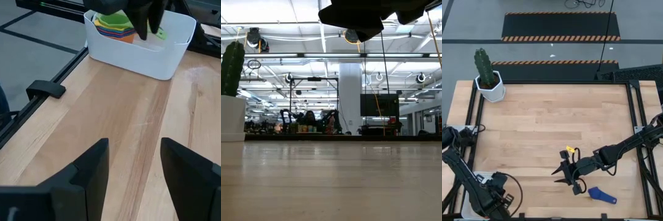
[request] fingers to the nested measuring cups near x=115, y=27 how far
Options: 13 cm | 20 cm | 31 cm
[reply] 31 cm
